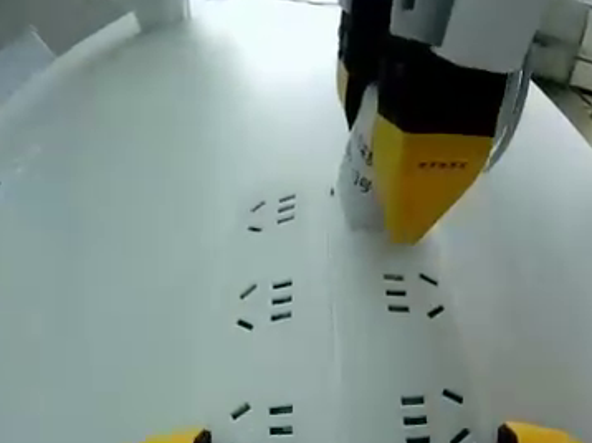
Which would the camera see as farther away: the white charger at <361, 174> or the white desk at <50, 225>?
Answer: white desk
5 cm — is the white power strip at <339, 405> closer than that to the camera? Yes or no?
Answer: No.
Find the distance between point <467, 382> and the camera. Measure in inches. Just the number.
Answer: 3.7
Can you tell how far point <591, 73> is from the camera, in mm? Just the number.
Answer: 1706
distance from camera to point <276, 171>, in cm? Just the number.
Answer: 22.4
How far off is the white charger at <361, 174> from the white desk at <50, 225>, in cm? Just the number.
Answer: 24.7
